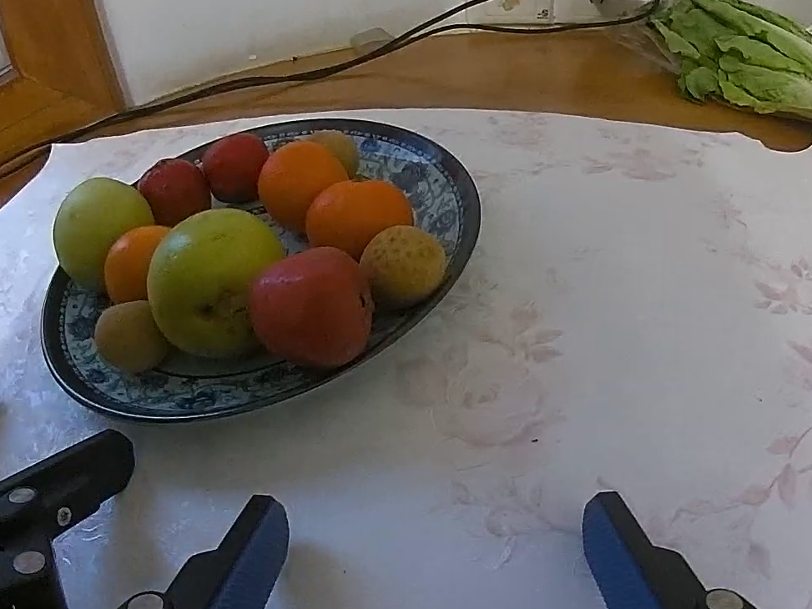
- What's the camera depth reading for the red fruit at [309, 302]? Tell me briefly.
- Maybe 11.8 cm.
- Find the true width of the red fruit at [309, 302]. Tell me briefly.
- 3.1 cm, roughly.
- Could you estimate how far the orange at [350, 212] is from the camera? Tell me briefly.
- It's roughly 15.4 cm from the lens.
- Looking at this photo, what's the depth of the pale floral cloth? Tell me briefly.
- Looks like 15.9 cm.
